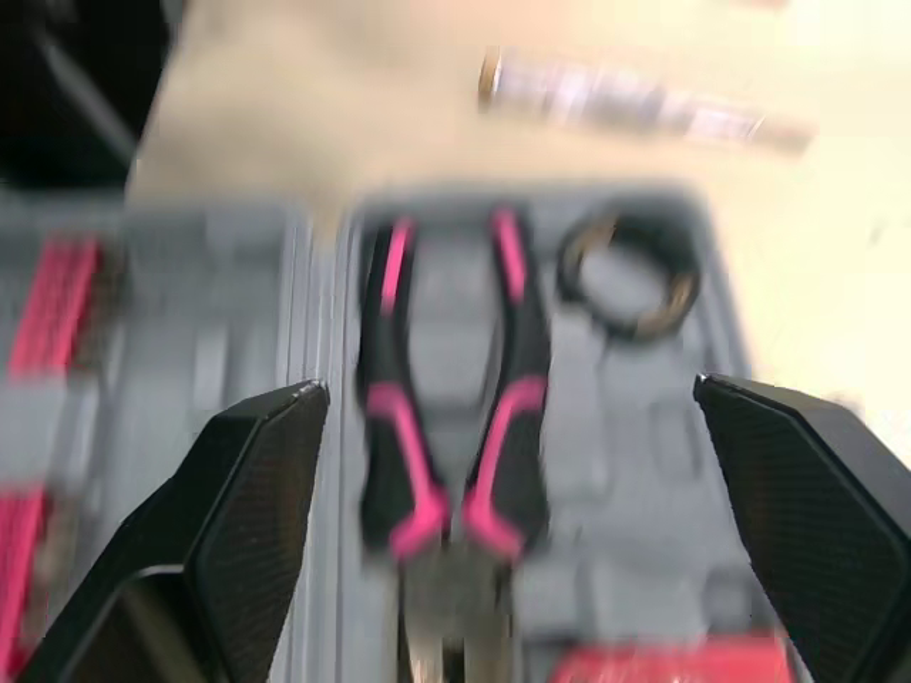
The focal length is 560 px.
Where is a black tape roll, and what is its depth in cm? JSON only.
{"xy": [649, 235], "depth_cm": 19.3}
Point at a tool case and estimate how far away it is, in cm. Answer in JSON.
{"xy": [238, 309], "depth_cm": 18.5}
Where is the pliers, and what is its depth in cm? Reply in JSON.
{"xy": [457, 625], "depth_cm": 14.5}
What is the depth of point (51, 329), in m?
0.170
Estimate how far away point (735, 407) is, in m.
0.088
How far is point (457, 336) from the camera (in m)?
0.186
